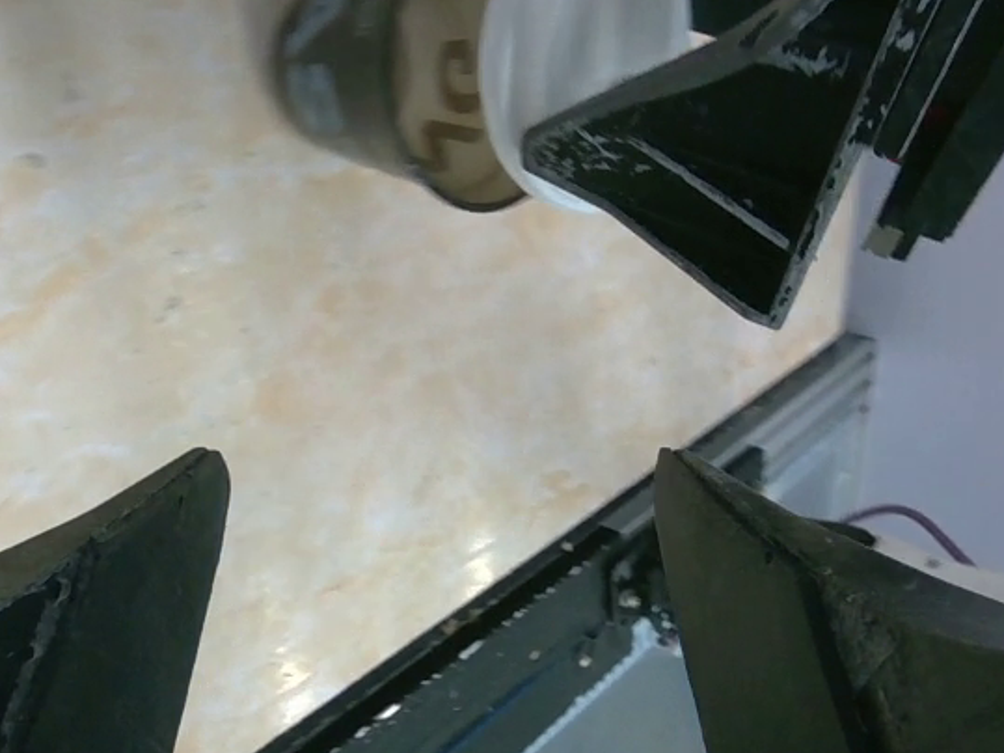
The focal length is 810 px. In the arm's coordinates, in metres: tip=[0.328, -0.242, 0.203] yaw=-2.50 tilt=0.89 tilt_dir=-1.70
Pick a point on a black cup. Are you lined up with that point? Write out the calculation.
Black cup: at (377, 41)
Where the gripper would land if lowered vertically: (96, 310)
Offset right in the image ≈ 0.058 m
Offset up in the image ≈ 0.086 m
Image right, in the arm's axes = (cos(yaw), sin(yaw)) = (cos(-2.50), sin(-2.50)) = (-0.801, -0.598)
Image up, in the arm's axes = (-sin(yaw), cos(yaw)) = (0.598, -0.801)
Move = offset right * image right + offset up * image up = 0.058 * (-0.801, -0.598) + 0.086 * (0.598, -0.801) = (0.005, -0.104) m
Target = tip + move = (0.328, -0.242) + (0.005, -0.104) = (0.333, -0.346) m
Length of the move = sqrt(0.005^2 + (-0.104)^2) = 0.104 m
Lined up (within 0.02 m)? 0.104 >= 0.02, so no
